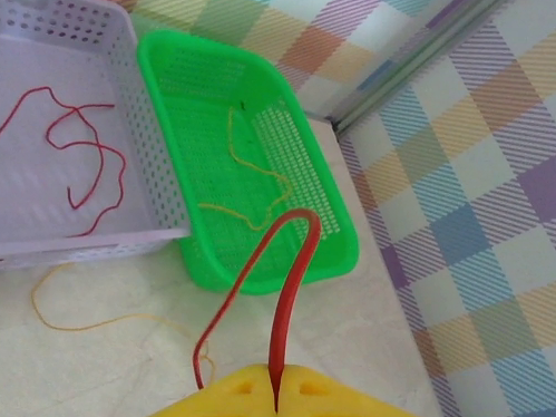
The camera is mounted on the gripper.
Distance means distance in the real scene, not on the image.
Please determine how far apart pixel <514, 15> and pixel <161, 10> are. The distance is about 57.5 centimetres.
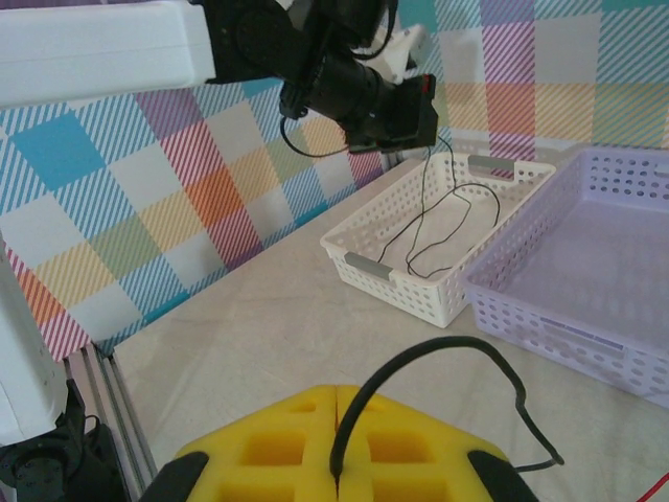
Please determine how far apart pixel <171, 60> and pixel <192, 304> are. The distance is about 49.7 centimetres.
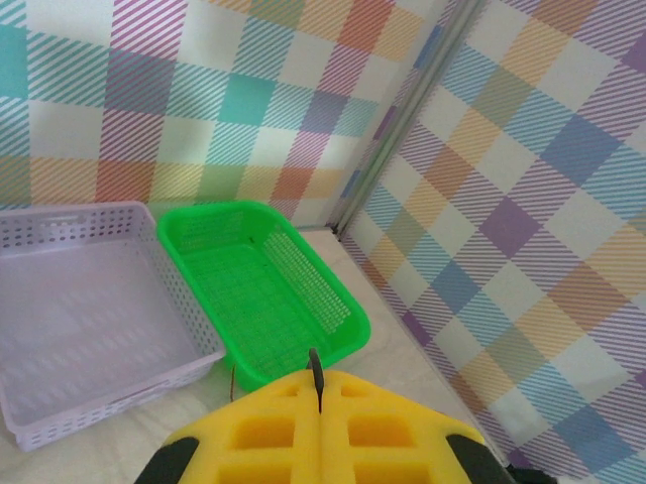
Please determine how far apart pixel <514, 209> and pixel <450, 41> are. The distance is about 35.7 centimetres.
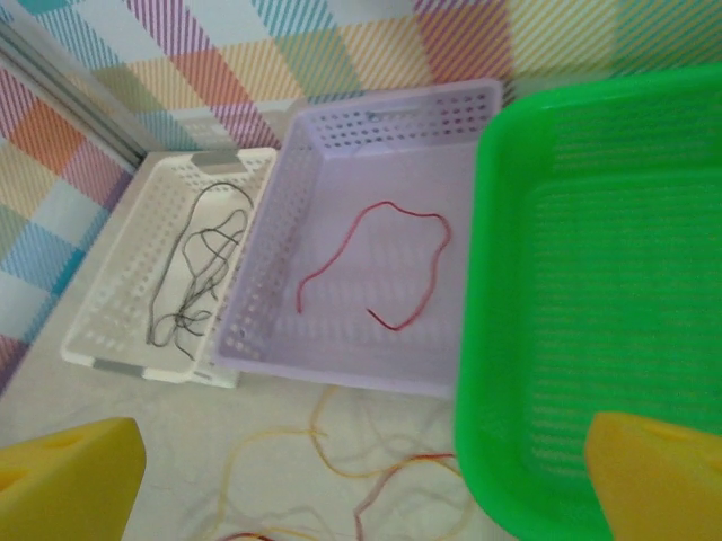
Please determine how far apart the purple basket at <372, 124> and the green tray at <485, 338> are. The distance is about 32.4 centimetres.
